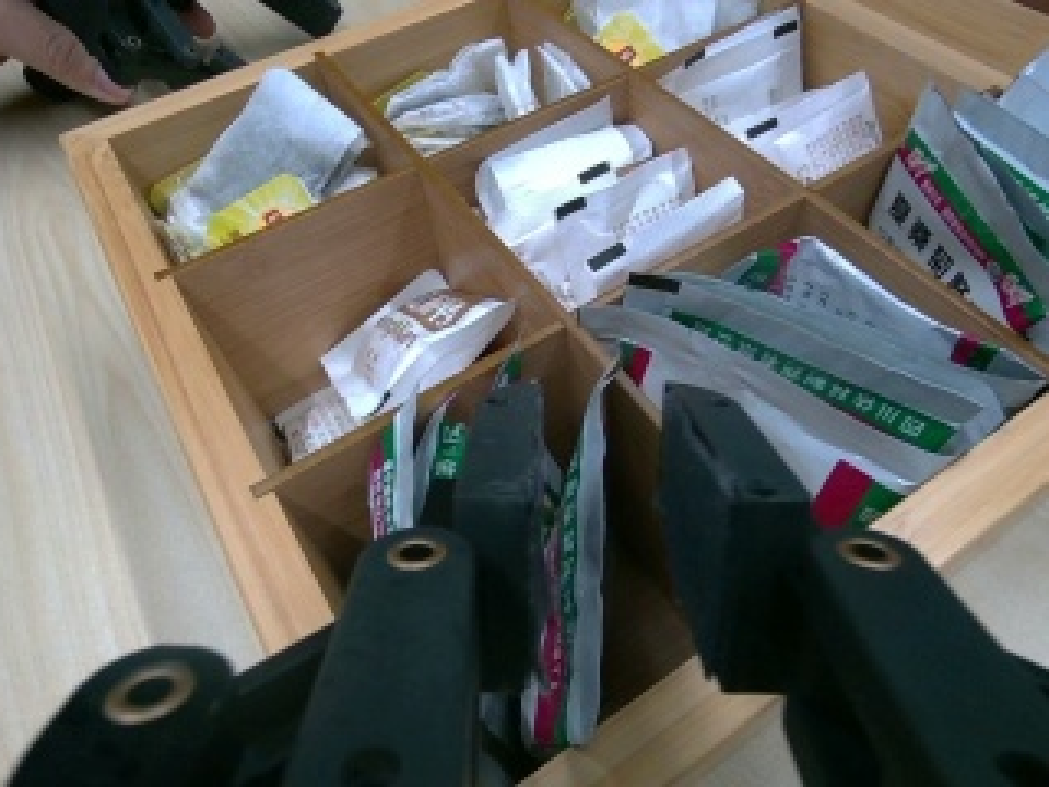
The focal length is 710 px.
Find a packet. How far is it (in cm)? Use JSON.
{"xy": [431, 329], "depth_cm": 17.3}
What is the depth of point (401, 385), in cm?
16.3
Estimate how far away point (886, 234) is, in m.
0.18
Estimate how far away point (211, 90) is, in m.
0.22
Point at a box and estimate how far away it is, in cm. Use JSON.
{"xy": [237, 316], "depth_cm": 18.7}
